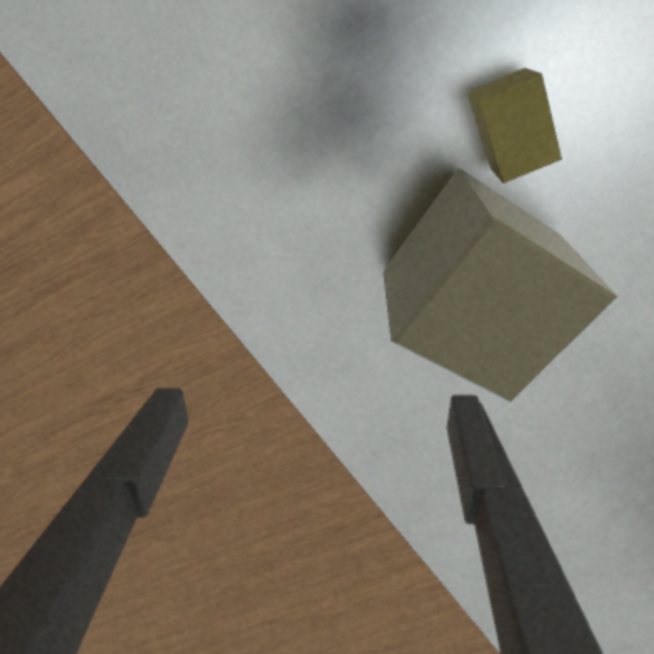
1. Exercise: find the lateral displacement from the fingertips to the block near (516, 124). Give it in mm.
From here, 65 mm to the right.
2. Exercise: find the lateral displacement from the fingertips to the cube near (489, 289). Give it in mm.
From here, 53 mm to the right.
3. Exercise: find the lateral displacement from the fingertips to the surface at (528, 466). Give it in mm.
From here, 108 mm to the right.
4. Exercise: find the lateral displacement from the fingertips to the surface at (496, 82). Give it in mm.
From here, 60 mm to the right.
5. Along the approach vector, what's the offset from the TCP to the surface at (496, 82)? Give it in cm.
The surface at (496, 82): 10.0 cm.
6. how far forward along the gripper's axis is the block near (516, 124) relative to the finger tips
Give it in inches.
Approximately 3.4 in.
